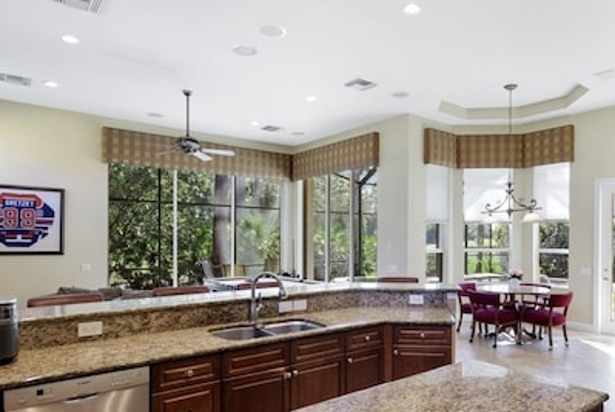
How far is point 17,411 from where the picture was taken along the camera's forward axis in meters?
2.11

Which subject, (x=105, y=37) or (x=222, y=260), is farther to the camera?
(x=222, y=260)

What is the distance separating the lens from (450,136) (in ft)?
24.3

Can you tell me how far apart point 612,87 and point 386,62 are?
10.2ft

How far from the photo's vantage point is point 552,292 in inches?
228

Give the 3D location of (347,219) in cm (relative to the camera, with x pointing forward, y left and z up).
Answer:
(863, -82, -29)

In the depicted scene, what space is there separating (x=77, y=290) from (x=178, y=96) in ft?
9.48

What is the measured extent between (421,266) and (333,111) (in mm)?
2792

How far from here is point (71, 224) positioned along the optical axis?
7.36 meters

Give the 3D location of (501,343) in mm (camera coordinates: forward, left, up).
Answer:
(5966, -2810, -1979)

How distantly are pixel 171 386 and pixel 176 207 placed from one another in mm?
6265

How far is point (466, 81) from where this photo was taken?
5.66m

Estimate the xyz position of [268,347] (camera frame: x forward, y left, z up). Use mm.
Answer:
(2873, 238, -927)

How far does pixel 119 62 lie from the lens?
5439mm

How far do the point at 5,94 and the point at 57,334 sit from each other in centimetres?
527

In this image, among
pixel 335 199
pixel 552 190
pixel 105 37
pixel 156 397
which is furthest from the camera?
pixel 335 199

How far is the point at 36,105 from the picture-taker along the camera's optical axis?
723cm

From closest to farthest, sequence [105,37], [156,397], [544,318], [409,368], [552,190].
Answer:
[156,397], [409,368], [105,37], [544,318], [552,190]

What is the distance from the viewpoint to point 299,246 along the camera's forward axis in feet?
31.1

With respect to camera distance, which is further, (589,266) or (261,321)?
(589,266)

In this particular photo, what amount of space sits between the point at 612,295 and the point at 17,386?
23.8 feet

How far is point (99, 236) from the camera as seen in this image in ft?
24.8

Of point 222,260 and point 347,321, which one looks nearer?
point 347,321
